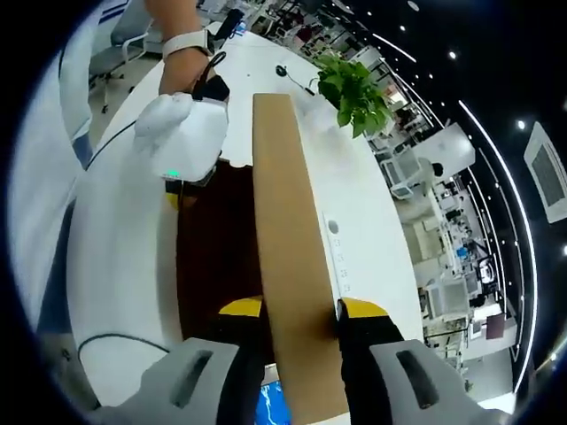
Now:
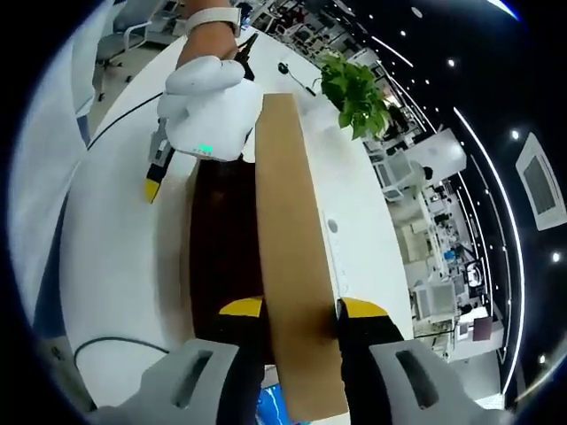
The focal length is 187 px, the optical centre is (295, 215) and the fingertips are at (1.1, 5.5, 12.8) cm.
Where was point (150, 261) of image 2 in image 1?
[152, 264]
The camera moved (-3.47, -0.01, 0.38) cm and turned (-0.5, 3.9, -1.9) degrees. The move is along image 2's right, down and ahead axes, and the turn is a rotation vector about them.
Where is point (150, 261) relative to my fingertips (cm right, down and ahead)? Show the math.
In image 1: (152, 264)
Lens distortion: too large to triangulate
Estimated depth ≈ 19.3 cm
Right of the camera ≈ -20.0 cm
Down from the camera ≈ 6.3 cm
From the fingertips = (right, down, depth) − fingertips = (-20.0, 6.3, 19.3) − (1.1, 5.5, 12.8) = (-21.1, 0.8, 6.5) cm
Would closing now pinch that exact spot? no
